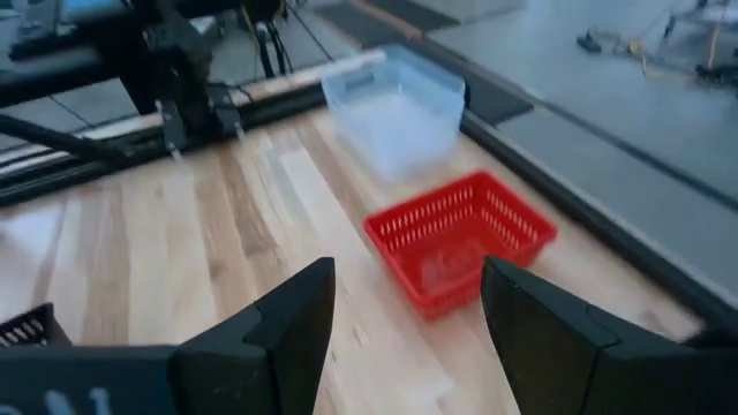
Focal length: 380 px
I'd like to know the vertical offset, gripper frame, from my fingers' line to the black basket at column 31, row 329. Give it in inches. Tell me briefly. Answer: Jog 6.8 inches down.
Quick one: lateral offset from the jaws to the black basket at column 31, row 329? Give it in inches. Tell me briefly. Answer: About 13.3 inches to the left.
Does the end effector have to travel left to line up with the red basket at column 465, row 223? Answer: No
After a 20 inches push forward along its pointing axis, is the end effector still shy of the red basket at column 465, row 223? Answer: No
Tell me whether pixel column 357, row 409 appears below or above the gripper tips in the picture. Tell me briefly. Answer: In the picture, pixel column 357, row 409 is below the gripper tips.
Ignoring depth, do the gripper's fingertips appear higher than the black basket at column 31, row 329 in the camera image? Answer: Yes.
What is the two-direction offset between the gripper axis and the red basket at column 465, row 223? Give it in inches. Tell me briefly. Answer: Go 3.7 inches to the right and 4.3 inches down.
